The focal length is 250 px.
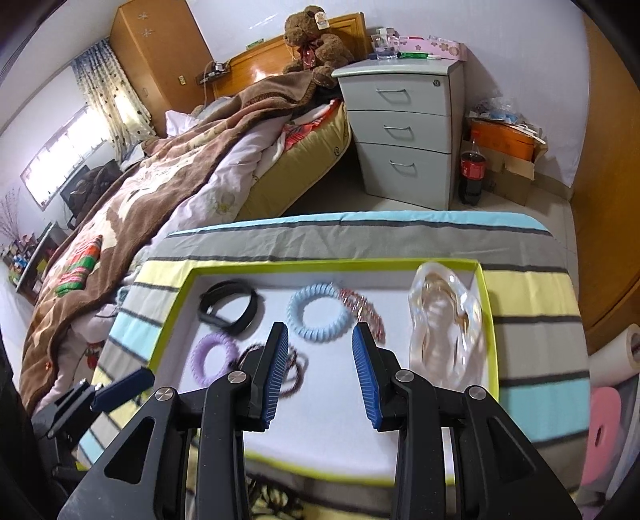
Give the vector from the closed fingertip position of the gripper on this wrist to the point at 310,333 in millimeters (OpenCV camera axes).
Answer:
(-8, 15, 64)

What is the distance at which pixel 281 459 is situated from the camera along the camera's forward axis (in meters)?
0.139

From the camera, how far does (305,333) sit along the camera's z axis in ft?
0.643

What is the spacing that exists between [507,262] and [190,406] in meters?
0.253

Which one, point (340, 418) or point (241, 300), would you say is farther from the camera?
point (241, 300)

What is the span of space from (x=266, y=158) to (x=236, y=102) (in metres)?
0.591

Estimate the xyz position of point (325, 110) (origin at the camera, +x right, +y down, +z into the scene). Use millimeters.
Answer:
(29, -606, 805)

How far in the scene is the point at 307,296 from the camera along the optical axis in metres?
0.215

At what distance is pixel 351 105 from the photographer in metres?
0.746

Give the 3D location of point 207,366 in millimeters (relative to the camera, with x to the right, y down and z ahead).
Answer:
(-105, 92, 203)

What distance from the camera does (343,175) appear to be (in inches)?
46.91

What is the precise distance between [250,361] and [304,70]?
45.48 inches

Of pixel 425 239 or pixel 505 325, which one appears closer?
pixel 505 325

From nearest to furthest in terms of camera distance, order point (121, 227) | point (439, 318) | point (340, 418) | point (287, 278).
point (340, 418), point (439, 318), point (287, 278), point (121, 227)

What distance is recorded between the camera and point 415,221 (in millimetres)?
240

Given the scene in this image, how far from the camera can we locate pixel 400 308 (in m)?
0.189

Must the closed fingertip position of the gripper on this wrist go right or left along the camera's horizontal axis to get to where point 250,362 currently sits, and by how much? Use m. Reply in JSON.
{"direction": "left", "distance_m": 0.028}

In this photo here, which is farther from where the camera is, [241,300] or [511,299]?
[241,300]

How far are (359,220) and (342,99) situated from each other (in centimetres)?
82.8

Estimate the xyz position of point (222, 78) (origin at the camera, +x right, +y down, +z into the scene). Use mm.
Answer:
(-761, -1516, 1411)

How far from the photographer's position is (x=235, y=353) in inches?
7.83

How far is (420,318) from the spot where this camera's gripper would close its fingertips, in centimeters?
6.6

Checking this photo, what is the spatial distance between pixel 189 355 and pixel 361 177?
1141mm

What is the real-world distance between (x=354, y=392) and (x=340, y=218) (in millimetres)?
183

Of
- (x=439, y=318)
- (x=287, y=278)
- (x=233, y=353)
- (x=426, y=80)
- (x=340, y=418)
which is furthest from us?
(x=426, y=80)

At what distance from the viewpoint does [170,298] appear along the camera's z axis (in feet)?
0.914

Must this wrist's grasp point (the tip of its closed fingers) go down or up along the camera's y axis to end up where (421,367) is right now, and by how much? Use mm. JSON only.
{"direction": "down", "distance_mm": 22}
